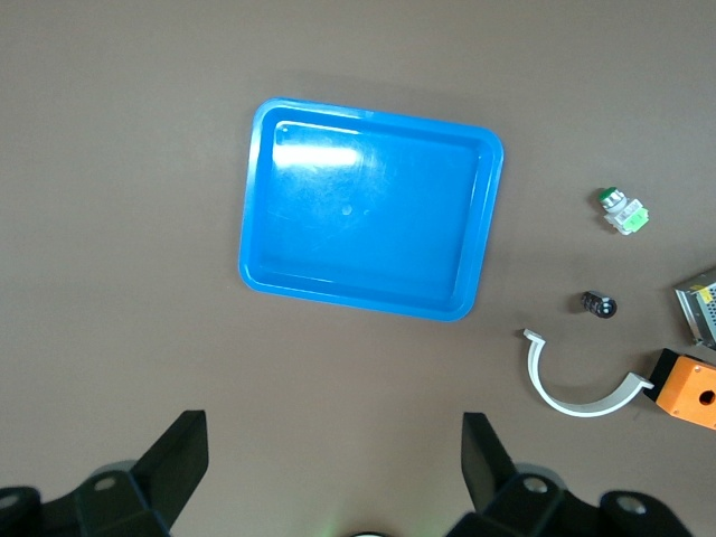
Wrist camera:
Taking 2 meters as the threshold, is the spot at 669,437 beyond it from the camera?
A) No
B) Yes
A
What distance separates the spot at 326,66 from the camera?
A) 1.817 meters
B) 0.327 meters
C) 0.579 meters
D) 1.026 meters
C
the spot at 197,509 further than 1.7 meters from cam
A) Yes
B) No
B
